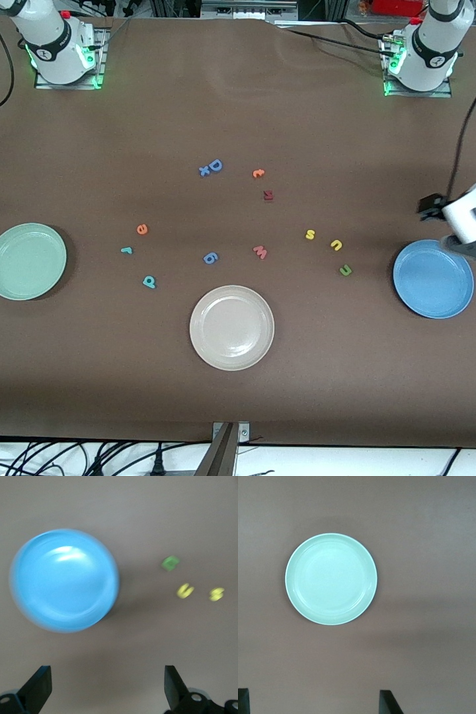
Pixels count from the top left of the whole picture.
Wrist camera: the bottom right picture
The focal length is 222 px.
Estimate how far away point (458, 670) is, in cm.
55.5
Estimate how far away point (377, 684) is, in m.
0.565
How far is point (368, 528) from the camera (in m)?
0.475
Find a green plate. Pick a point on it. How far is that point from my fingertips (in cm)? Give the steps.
Where the fingertips would meet: pixel (316, 694), depth: about 16.4 cm
Green plate: pixel (330, 579), depth: about 49.8 cm
Ahead = object depth - fingertip depth = 49.8 - 16.4 = 33.4 cm
Right of the fingertips: about 1.1 cm
Down from the fingertips: about -13.8 cm
Distance = sqrt(ahead^2 + right^2 + down^2) = sqrt(33.4^2 + 1.1^2 + (-13.8)^2) = 36.2 cm
